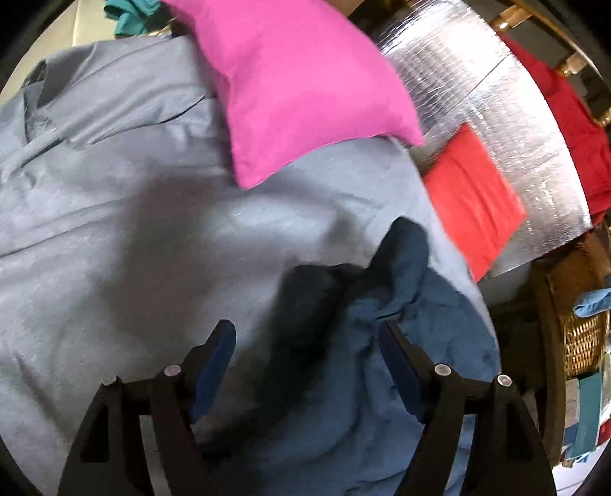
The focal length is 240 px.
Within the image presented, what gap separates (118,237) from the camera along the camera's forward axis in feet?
0.463

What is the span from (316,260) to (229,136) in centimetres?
19.5

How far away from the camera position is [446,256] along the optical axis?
0.471 m

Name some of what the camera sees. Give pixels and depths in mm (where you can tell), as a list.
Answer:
- wicker basket (573, 324)
- large pale grey-blue garment (126, 214): 149 mm
- silver foil mat (508, 126)
- crumpled dark blue garment (386, 305)
- darker red garment (561, 115)
- folded red cloth (474, 198): 532 mm

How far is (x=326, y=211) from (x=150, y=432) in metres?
0.299

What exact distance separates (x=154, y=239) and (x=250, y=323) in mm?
106

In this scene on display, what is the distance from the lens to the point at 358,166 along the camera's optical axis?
32.5cm

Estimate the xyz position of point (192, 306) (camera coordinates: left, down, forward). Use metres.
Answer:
(0.086, 0.034, 0.163)

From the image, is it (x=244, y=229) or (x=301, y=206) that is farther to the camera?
(x=301, y=206)

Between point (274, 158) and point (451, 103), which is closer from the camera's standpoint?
point (274, 158)

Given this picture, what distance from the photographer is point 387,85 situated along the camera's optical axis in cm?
24.4

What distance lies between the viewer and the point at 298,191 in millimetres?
278

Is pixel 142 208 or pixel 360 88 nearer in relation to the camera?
pixel 142 208

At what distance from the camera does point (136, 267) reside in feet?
0.481

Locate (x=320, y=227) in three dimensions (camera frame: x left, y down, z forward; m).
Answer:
(-0.018, -0.041, 0.279)

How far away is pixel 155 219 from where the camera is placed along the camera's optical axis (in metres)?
0.167

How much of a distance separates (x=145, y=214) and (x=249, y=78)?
0.479 feet

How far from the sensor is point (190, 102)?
230mm
